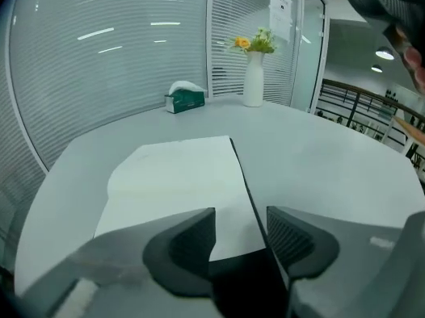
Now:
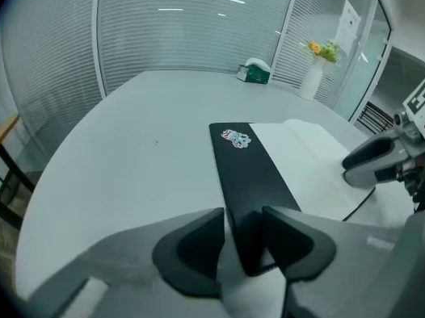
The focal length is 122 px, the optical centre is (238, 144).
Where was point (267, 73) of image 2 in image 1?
[200, 93]
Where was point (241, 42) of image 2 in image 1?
[163, 67]
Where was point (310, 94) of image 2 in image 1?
[257, 97]
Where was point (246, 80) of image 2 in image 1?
[175, 111]
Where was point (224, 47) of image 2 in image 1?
[146, 80]
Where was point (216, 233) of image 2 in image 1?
on the gripper
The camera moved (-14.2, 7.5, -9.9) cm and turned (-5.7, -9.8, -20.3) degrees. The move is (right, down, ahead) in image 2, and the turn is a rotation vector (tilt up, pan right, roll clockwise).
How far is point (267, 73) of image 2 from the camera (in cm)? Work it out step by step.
Match in image 1: (200, 93)
Lens distortion: too large to triangulate
Depth: about 59.2 cm
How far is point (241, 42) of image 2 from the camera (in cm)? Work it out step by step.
Match in image 1: (163, 67)
Lens distortion: too large to triangulate
Depth: about 59.5 cm
